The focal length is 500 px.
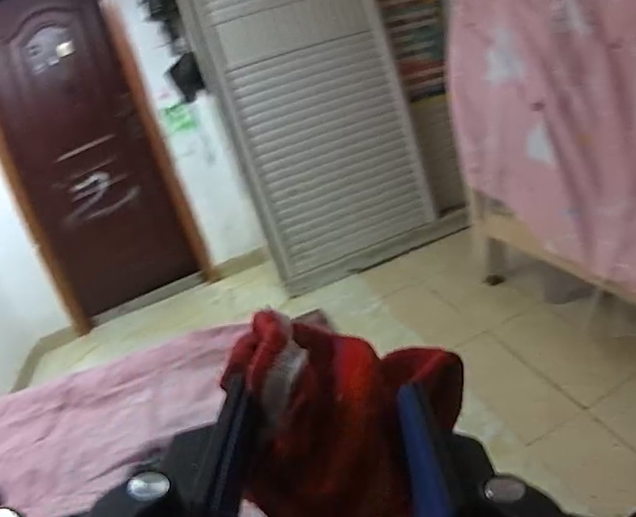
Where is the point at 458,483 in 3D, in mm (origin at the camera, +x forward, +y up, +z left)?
(77, -38, -24)

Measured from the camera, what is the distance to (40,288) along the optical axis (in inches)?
99.41

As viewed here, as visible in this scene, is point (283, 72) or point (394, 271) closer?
point (283, 72)

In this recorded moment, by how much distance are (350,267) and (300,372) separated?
7.138ft

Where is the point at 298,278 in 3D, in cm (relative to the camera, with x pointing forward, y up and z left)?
(224.4, -8.8, 8.7)

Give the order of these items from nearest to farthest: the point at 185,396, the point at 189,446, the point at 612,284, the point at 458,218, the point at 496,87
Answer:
the point at 189,446
the point at 185,396
the point at 612,284
the point at 496,87
the point at 458,218

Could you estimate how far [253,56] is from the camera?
6.264ft

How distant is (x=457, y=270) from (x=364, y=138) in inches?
27.30

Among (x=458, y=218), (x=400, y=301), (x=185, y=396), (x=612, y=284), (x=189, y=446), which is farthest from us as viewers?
(x=458, y=218)

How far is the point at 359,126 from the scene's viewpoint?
211.0cm

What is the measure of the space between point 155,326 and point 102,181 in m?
0.851

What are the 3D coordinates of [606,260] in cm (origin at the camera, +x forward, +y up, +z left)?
(113.4, 0.1, -74.2)

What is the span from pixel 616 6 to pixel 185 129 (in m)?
2.102

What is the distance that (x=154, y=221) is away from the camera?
8.777 feet

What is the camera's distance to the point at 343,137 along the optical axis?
210.9 centimetres

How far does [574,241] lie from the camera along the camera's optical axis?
124.0 centimetres

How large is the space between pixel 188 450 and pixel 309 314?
1973 mm

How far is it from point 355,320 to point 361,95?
0.958 metres

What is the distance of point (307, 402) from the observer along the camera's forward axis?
4.36 inches

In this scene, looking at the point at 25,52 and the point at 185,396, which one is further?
the point at 25,52

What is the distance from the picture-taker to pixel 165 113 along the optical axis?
2442 millimetres

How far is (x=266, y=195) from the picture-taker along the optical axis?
2.096m

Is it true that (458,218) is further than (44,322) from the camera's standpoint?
No
